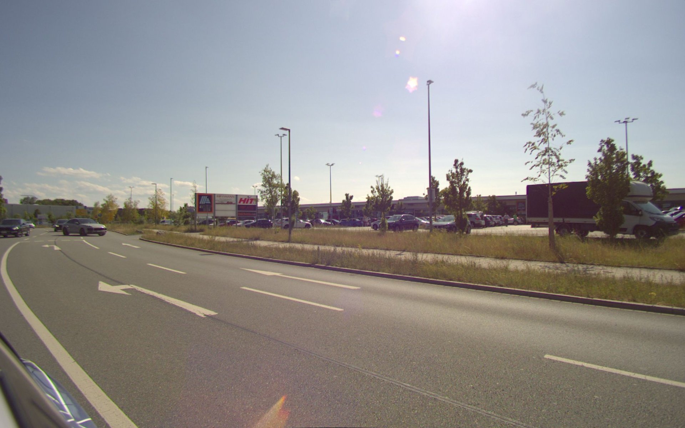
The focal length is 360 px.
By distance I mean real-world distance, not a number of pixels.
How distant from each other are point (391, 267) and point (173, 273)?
6.77 metres

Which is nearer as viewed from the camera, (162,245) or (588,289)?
(588,289)

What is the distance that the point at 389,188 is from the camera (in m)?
27.1

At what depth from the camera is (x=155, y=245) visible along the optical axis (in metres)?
22.8

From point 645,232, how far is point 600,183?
321cm

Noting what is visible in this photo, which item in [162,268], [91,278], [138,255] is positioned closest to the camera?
[91,278]

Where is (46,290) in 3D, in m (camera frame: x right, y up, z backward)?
(-6.07, -1.58, -7.44)

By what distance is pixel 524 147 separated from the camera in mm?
15059

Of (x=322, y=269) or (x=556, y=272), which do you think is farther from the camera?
(x=322, y=269)

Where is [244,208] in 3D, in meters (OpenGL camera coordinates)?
(-12.08, 0.49, -46.32)

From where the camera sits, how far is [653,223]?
17.7 meters

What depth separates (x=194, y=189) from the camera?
47250mm

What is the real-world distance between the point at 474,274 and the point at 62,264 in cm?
1333

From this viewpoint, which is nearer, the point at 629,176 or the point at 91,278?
the point at 91,278

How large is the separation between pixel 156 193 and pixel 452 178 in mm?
58249

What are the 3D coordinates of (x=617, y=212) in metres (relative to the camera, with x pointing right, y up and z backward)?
(13.89, 0.00, -17.61)

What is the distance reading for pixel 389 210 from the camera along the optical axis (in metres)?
27.2

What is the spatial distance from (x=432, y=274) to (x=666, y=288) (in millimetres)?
5022

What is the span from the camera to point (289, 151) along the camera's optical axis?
75.2 ft

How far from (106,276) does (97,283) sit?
118 cm

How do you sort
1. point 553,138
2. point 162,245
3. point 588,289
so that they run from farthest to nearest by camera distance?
point 162,245 > point 553,138 > point 588,289

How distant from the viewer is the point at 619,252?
42.8 feet

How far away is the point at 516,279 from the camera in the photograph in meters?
8.36
